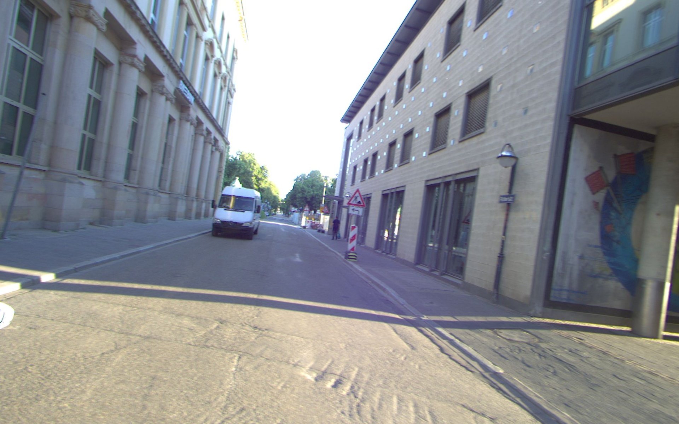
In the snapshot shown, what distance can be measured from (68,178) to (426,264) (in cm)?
1170

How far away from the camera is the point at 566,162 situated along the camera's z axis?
739 centimetres

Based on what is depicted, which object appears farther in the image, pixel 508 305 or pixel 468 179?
pixel 468 179

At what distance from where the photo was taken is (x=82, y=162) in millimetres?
11410

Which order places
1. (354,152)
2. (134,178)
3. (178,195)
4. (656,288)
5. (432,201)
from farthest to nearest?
(354,152), (178,195), (134,178), (432,201), (656,288)

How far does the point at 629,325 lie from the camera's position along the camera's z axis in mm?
7732

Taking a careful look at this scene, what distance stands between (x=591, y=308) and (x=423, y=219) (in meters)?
6.87

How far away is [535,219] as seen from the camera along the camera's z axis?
7.63 m

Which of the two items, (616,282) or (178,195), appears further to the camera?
(178,195)

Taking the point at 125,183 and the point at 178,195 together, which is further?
the point at 178,195

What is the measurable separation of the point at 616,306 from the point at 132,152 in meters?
17.2

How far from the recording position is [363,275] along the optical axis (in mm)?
11376

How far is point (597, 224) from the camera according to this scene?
7.58 m

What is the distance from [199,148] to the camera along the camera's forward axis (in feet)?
76.8

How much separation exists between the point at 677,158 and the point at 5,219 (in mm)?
14485

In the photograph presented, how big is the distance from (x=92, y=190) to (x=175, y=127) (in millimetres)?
8673

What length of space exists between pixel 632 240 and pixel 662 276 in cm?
99

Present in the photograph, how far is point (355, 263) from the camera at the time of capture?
1370cm

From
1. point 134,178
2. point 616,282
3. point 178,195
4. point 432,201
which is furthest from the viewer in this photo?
point 178,195

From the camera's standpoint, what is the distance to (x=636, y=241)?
776 cm

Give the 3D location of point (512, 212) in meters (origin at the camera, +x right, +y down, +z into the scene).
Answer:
(4.14, -0.20, 8.41)

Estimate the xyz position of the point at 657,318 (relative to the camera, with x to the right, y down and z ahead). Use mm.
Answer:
(6304, 1864, 6960)

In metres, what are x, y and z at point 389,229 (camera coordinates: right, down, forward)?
(2.46, 0.40, 17.57)
